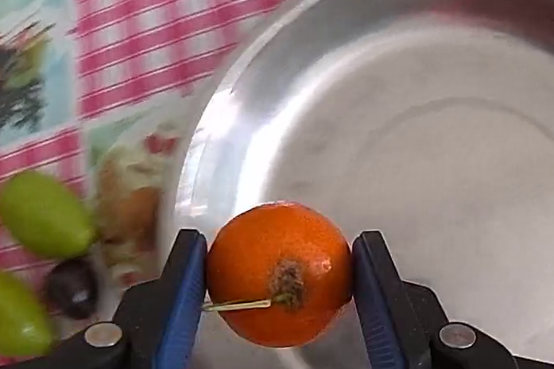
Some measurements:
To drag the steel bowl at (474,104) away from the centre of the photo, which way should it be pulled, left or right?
right
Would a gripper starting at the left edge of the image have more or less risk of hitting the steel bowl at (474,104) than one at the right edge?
less
